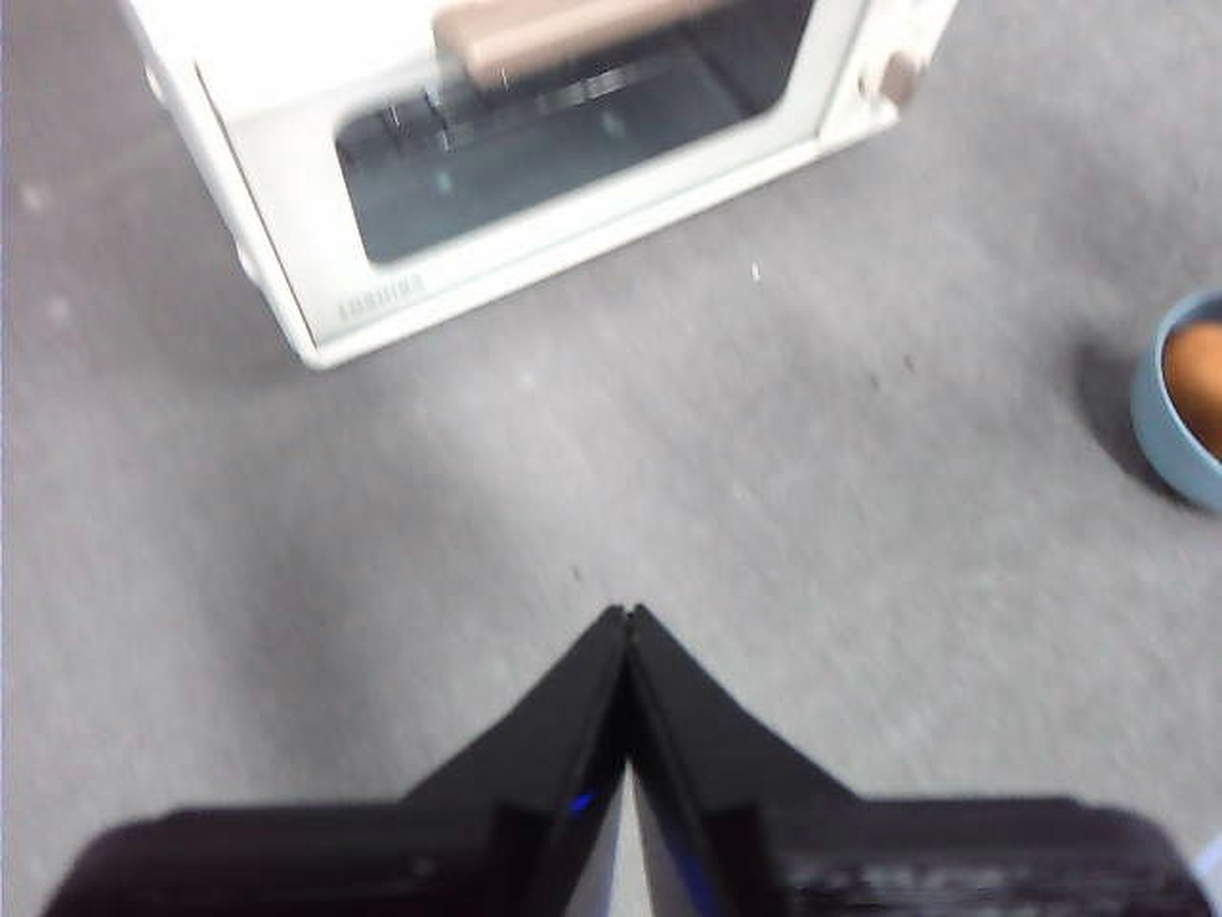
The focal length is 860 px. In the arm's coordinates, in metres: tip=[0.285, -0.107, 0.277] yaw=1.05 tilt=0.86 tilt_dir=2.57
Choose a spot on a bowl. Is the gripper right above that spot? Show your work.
Bowl: pixel (1184, 394)
Going straight down, the gripper lands at: (593, 841)
Offset right in the picture ≈ 0.287 m
Offset up in the picture ≈ 0.198 m
Picture right, in the arm's axes = (cos(yaw), sin(yaw)) = (cos(1.05), sin(1.05)) = (0.498, 0.867)
Picture up, in the arm's axes = (-sin(yaw), cos(yaw)) = (-0.867, 0.498)
Move = offset right × picture right + offset up × picture up = 0.287 × (0.498, 0.867) + 0.198 × (-0.867, 0.498) = (-0.029, 0.347) m
New position = tip + move = (0.285, -0.107) + (-0.029, 0.347) = (0.256, 0.240) m
Length of the move = √((-0.029)² + 0.347²) = 0.348 m
Lined up (within 0.02 m)? 0.348 ≥ 0.02, so no
